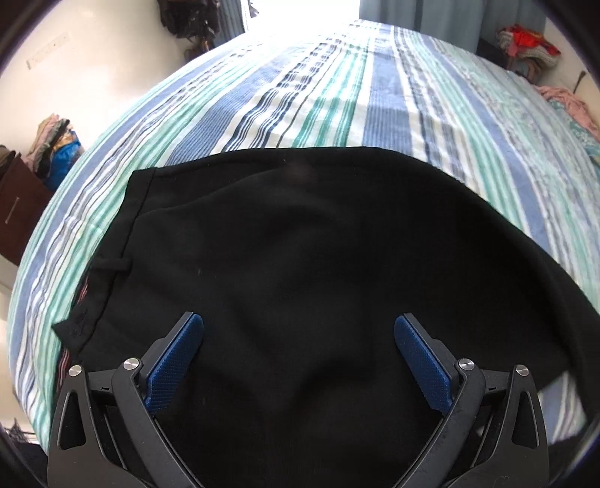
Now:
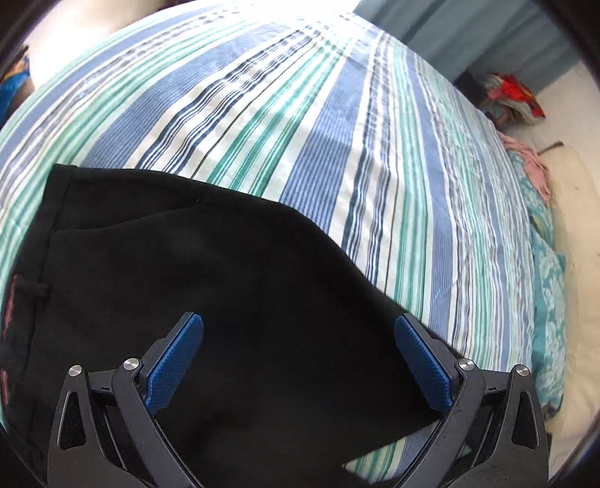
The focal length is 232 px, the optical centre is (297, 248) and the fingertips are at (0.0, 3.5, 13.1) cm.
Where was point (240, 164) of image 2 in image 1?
[315, 137]
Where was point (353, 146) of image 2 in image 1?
[410, 111]
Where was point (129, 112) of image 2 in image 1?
[199, 125]
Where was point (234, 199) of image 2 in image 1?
[319, 157]
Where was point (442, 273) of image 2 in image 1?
[532, 208]
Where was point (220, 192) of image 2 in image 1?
[304, 154]
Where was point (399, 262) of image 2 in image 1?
[490, 198]
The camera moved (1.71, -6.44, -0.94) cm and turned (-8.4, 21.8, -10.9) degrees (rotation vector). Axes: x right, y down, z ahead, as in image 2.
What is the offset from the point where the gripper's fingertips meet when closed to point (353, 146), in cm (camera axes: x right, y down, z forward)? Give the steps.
Match in image 1: (410, 111)
Lens distortion: too large to triangulate
Depth ≈ 26.1 cm
Right of the camera ≈ 7.0 cm
Down from the camera ≈ -12.6 cm
Offset = (right, down, depth) − fingertips = (7.0, -12.6, 26.1) − (0.0, 3.5, 13.1) = (7.0, -16.1, 13.0) cm
Between the fingers? no
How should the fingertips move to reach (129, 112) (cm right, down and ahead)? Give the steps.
Match in image 1: (199, 125)
Lens distortion: too large to triangulate
Depth ≈ 16.9 cm
Right of the camera ≈ -18.4 cm
Down from the camera ≈ -14.9 cm
Offset = (right, down, depth) − fingertips = (-18.4, -14.9, 16.9) − (0.0, 3.5, 13.1) = (-18.4, -18.4, 3.8) cm
Between the fingers? no
